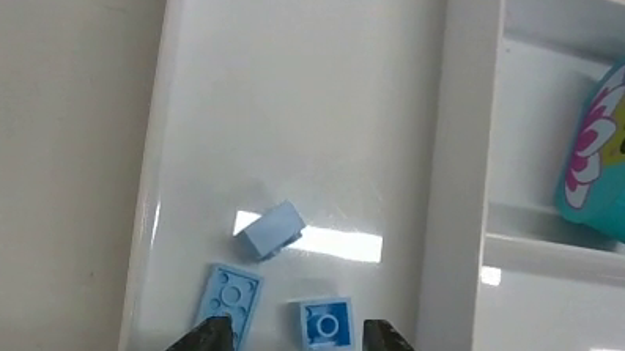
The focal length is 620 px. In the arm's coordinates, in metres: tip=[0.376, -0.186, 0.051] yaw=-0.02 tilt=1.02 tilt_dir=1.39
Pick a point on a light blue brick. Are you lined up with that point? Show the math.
Light blue brick: at (233, 288)
Where the gripper would land if lowered straight down: (276, 333)
Gap right in the image ≈ -0.013 m
Gap up in the image ≈ 0.013 m
Image right, in the arm's axes = (cos(yaw), sin(yaw)) = (cos(-0.02), sin(-0.02)) = (1.000, -0.020)
Image up, in the arm's axes = (-sin(yaw), cos(yaw)) = (0.020, 1.000)
Move = gap right * image right + gap up * image up = -0.013 * (1.000, -0.020) + 0.013 * (0.020, 1.000) = (-0.013, 0.013) m
Goal = tip + move = (0.376, -0.186) + (-0.013, 0.013) = (0.363, -0.173) m
Distance to move = sqrt((-0.013)^2 + 0.013^2) = 0.018 m
Lined up (within 0.02 m)? 0.018 < 0.02, so yes
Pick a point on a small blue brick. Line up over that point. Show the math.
Small blue brick: at (279, 229)
Where the gripper would land if lowered straight down: (276, 333)
Gap right in the image ≈ -0.003 m
Gap up in the image ≈ 0.029 m
Image right, in the arm's axes = (cos(yaw), sin(yaw)) = (cos(-0.02), sin(-0.02)) = (1.000, -0.020)
Image up, in the arm's axes = (-sin(yaw), cos(yaw)) = (0.020, 1.000)
Move = gap right * image right + gap up * image up = -0.003 * (1.000, -0.020) + 0.029 * (0.020, 1.000) = (-0.002, 0.029) m
Goal = tip + move = (0.376, -0.186) + (-0.002, 0.029) = (0.374, -0.157) m
Distance to move = sqrt((-0.002)^2 + 0.029^2) = 0.029 m
Already lined up (within 0.02 m)? 0.029 >= 0.02, so no
